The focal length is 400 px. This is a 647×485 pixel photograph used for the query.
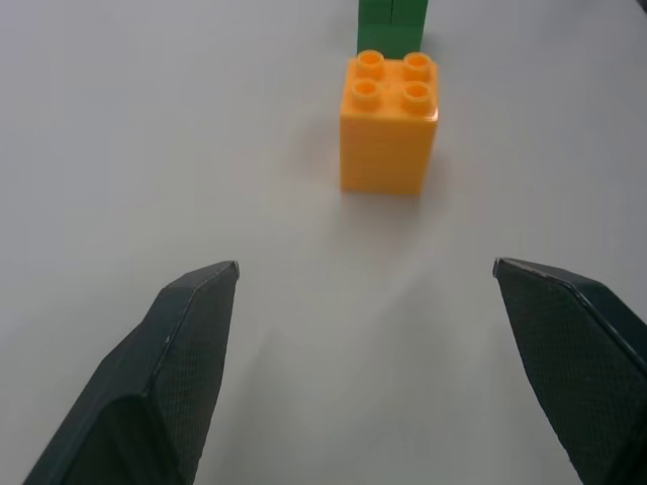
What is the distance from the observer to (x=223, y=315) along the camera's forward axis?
0.09m

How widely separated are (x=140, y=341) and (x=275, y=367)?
61 millimetres

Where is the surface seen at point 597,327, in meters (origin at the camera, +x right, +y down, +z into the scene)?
(0.045, 0.014, 0.065)

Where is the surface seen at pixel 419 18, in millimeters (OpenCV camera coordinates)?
(47, -112, 196)

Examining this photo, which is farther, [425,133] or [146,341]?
[425,133]

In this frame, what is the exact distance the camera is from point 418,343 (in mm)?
123

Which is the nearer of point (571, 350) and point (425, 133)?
point (571, 350)

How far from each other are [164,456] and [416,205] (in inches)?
4.78

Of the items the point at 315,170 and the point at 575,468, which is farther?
the point at 315,170

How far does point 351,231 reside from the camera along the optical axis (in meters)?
0.15

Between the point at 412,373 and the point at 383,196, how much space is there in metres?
0.07

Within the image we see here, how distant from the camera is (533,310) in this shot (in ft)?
0.27

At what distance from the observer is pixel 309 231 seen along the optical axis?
5.90 inches

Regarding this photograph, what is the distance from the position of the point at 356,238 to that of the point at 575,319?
0.09 meters

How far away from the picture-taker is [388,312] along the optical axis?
0.425ft

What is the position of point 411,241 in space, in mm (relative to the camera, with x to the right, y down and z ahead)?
(32, -1, 145)

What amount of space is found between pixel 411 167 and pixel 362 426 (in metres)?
0.09

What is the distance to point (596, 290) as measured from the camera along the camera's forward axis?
70 mm

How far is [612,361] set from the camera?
0.06m

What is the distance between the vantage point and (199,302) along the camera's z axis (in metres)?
0.07

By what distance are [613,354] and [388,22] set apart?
0.19 metres
